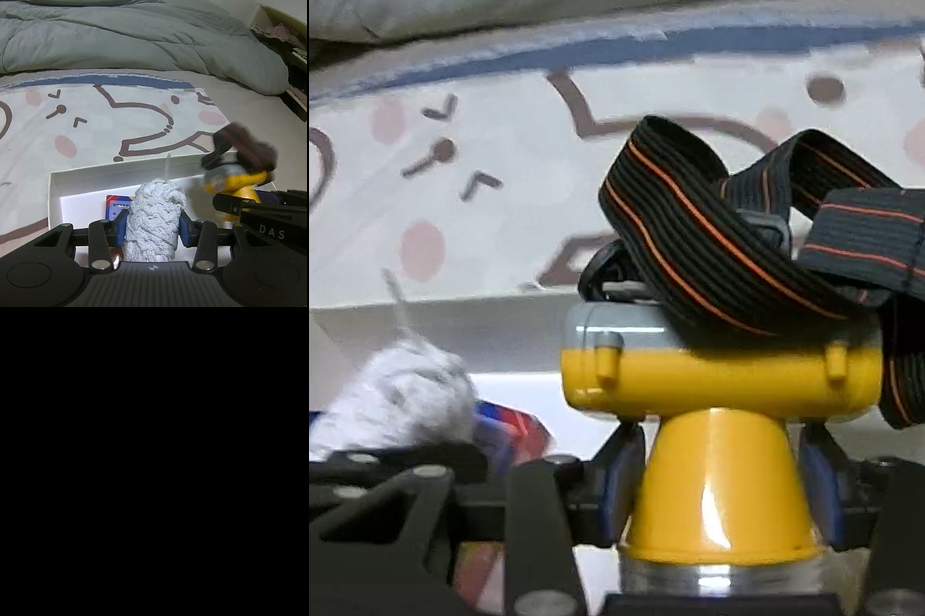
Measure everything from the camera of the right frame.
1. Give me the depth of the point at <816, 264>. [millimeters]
107 mm.
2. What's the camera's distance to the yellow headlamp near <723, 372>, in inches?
4.5 in.
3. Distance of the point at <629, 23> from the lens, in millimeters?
475 mm.
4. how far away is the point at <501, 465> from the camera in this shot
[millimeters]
217 mm.
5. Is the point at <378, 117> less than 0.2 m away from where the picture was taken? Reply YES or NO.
NO.
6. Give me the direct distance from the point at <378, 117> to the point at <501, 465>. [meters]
0.298 m.
